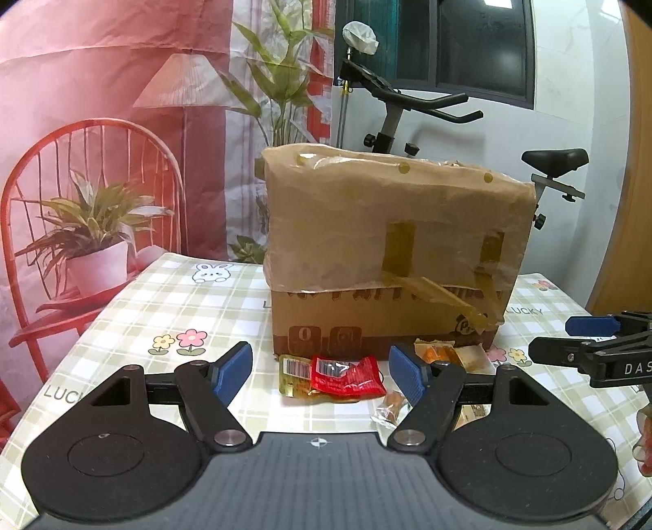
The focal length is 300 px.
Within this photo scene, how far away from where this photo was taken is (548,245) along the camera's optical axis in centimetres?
98.5

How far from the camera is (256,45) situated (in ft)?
1.827

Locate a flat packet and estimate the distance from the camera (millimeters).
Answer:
(291, 373), 305 millimeters

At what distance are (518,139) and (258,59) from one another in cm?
100.0

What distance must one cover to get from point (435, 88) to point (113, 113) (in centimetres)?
130.5

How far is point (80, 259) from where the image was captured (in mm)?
441

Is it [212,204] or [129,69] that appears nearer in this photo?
[129,69]

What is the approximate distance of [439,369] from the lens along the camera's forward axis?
9.7 centimetres

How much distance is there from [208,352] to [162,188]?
1.260 ft

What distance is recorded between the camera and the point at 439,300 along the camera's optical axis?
0.266 meters

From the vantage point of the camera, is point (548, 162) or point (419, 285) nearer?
point (419, 285)

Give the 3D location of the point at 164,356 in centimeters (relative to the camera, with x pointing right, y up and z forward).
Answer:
(-18.8, -9.8, 32.9)

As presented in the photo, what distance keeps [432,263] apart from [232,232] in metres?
0.566

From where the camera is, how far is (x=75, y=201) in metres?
0.398

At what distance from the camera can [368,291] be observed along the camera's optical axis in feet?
0.991

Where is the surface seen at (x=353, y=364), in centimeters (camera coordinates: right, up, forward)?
(3.8, -9.7, 32.5)

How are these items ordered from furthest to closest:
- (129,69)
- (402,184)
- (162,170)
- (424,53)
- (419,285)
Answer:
1. (424,53)
2. (162,170)
3. (129,69)
4. (419,285)
5. (402,184)

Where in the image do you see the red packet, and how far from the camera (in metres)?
[346, 373], 0.314 metres

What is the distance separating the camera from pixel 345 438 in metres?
0.060
